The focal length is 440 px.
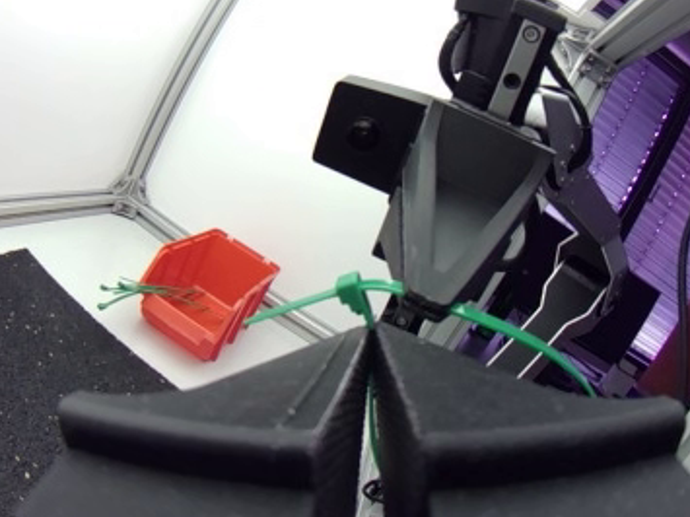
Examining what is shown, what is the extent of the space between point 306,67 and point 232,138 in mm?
211

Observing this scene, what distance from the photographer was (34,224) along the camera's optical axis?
25.38 inches

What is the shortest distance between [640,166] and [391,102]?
2733 mm

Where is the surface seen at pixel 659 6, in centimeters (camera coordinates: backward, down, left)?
(-39.6, -32.1, -41.1)

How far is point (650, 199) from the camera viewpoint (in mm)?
2173

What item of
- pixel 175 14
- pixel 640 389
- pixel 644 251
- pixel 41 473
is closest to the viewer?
pixel 41 473

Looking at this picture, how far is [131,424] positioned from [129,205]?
96.4cm

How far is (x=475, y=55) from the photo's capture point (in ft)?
0.69

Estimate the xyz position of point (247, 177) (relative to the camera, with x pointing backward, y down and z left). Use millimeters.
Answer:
(-872, -161, 199)

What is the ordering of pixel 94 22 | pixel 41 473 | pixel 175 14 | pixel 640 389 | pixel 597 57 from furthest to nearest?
pixel 640 389 → pixel 175 14 → pixel 597 57 → pixel 94 22 → pixel 41 473

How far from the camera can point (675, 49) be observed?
176.7 cm

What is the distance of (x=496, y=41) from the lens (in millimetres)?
199

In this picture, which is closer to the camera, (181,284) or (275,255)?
(181,284)

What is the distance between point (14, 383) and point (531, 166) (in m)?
0.50

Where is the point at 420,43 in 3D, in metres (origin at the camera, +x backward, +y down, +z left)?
(-0.758, -0.407, -0.142)

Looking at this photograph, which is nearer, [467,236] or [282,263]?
[467,236]

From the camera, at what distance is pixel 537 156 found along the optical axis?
14.0cm

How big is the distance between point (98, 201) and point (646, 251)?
9.080ft

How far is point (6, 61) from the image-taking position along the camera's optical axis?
44.9cm

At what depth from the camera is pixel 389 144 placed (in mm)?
195

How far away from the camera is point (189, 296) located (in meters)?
0.75

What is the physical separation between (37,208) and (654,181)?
2802mm

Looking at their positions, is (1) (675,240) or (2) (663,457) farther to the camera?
(1) (675,240)
